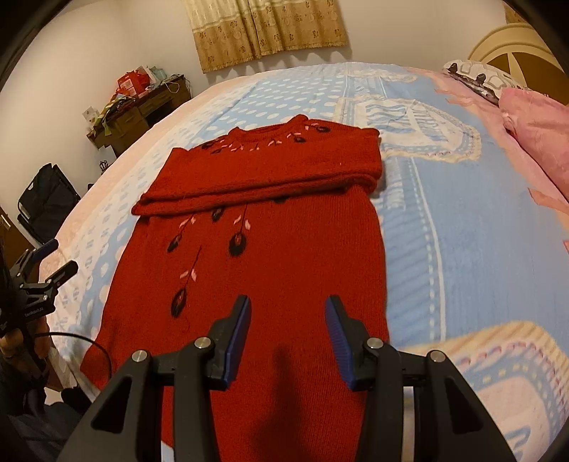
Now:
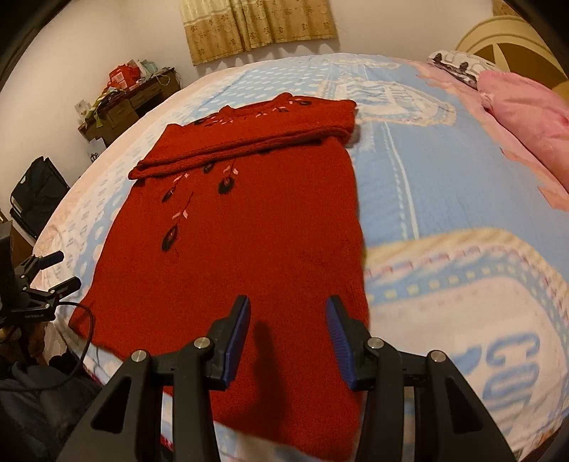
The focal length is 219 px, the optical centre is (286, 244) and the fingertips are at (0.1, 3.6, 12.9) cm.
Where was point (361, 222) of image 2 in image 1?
[388, 314]
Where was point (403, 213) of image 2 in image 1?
[433, 304]
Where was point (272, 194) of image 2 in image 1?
[289, 264]
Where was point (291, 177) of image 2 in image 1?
[311, 242]
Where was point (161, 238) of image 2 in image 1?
[169, 300]
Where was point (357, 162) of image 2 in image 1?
[385, 223]
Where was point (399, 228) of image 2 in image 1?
[428, 326]
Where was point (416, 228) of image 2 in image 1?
[444, 327]
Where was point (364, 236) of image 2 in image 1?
[390, 335]
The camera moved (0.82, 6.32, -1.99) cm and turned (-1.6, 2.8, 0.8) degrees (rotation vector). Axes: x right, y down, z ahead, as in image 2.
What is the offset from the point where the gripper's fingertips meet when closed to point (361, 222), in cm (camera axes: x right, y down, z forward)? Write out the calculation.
Same point in image 1: (388, 314)
Lens distortion: too large to triangulate
Estimated depth ≈ 16.4 cm
Right of the camera ≈ 5.9 cm
Down from the camera ≈ -1.7 cm
From the fingertips = (right, down, depth) − fingertips = (5.9, -1.7, 16.4) − (0.1, 3.6, 12.9) = (5.8, -5.3, 3.5) cm
Between the fingers? no
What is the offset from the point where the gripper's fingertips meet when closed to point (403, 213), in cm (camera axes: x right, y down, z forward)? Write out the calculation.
Same point in image 1: (433, 304)
Lens distortion: too large to triangulate
Estimated depth ≈ 15.6 cm
Right of the camera ≈ 9.3 cm
Down from the camera ≈ -2.5 cm
From the fingertips = (right, down, depth) − fingertips = (9.3, -2.5, 15.6) − (0.1, 3.6, 12.9) = (9.2, -6.1, 2.7) cm
Between the fingers? no
